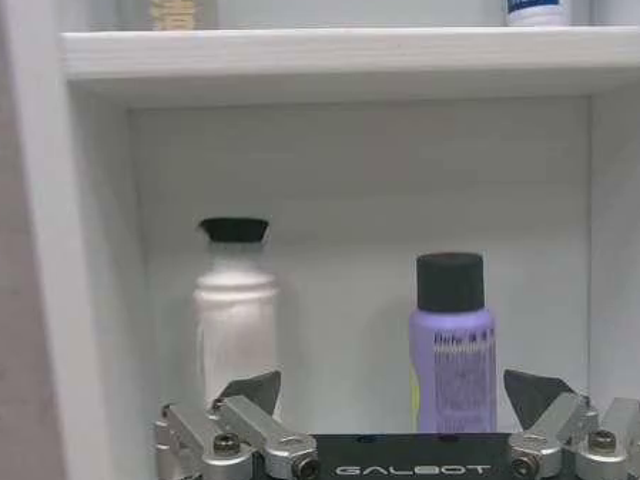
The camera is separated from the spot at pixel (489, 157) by 33 centimetres.
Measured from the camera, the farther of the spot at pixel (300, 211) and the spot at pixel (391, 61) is the spot at pixel (300, 211).
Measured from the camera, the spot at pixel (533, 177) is 33 centimetres away.
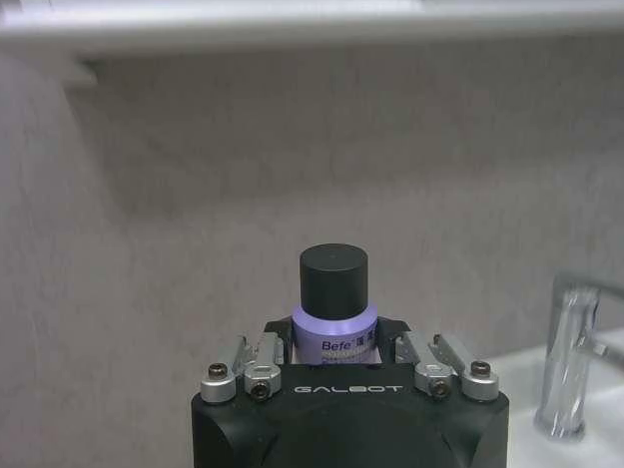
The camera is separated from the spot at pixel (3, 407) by 38 centimetres.
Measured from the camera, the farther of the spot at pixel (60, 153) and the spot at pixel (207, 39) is the spot at pixel (60, 153).
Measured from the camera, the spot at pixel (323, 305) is 19 centimetres away.
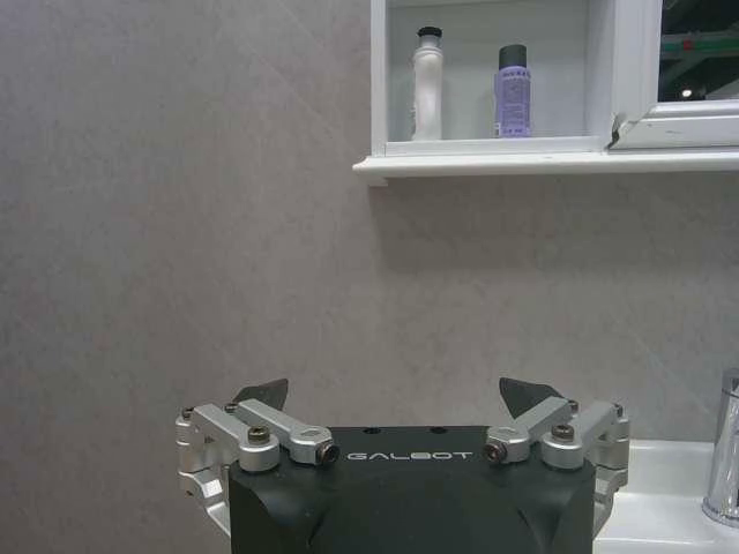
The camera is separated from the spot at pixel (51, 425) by 76 centimetres.
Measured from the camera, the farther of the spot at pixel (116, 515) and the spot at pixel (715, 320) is the spot at pixel (116, 515).
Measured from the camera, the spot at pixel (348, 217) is 66 centimetres away.
